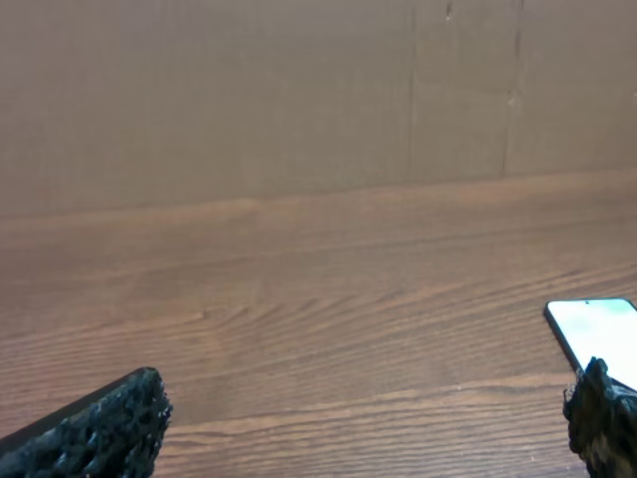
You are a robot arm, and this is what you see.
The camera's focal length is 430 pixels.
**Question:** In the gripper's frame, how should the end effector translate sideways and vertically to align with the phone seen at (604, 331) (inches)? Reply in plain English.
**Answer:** The sideways and vertical offset from the gripper's axis to the phone seen at (604, 331) is 7.2 in right and 5.7 in down.

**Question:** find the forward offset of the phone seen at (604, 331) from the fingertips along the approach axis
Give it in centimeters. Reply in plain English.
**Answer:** The phone seen at (604, 331) lies ahead of the gripper tips, along the gripper axis, by 20.7 cm.

